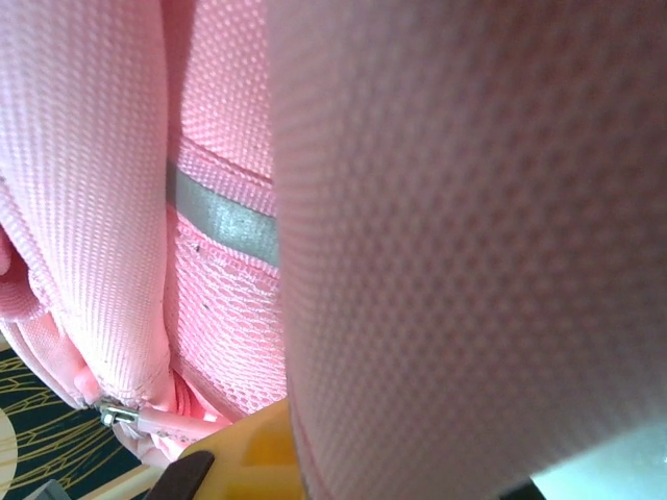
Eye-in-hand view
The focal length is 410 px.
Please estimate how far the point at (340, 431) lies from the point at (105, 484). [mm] Straight line: 845 millimetres.
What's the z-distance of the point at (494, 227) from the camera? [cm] I'd say 5.0 centimetres.
